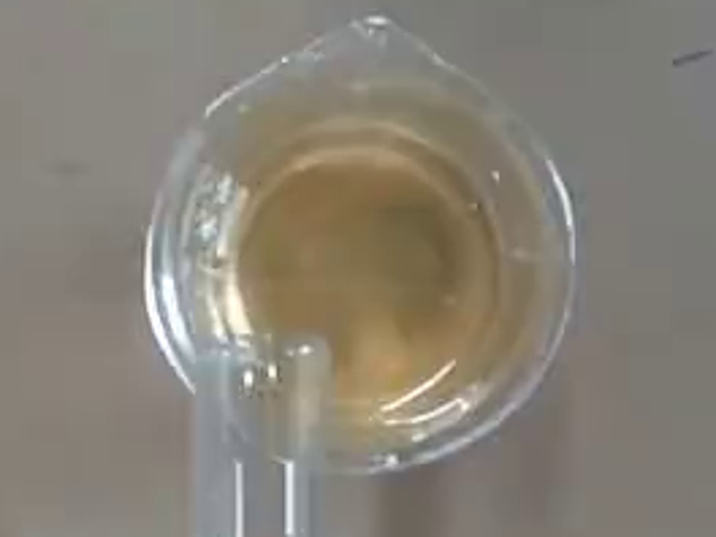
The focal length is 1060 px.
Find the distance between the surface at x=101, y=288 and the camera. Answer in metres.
0.286 metres

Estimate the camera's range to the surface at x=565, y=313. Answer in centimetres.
26.9 centimetres

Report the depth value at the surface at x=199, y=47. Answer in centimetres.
29.0 centimetres

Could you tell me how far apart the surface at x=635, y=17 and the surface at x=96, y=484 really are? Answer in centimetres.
19.5 centimetres

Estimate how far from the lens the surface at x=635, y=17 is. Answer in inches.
11.5 inches

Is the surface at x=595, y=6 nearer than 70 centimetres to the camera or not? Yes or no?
yes

